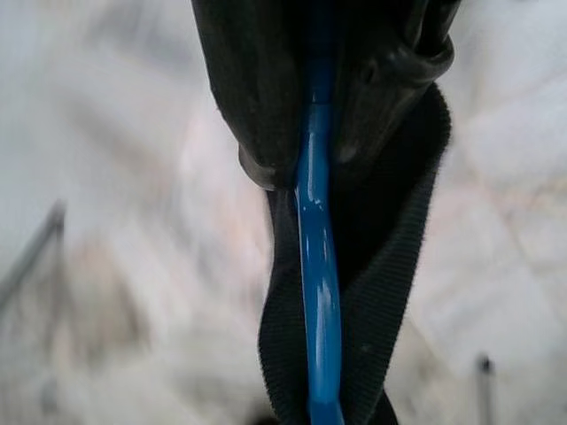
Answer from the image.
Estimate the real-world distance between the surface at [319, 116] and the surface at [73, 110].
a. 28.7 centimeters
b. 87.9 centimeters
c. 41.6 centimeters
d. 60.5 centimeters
b. 87.9 centimeters
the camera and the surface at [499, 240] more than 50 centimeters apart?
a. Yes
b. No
a. Yes
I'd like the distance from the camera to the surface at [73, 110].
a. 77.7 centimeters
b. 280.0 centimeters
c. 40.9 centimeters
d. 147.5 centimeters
a. 77.7 centimeters
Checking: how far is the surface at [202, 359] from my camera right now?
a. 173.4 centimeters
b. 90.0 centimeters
b. 90.0 centimeters
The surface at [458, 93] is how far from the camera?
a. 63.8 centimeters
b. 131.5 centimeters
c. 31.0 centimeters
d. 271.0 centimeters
a. 63.8 centimeters
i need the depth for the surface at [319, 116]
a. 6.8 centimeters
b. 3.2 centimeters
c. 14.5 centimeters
a. 6.8 centimeters
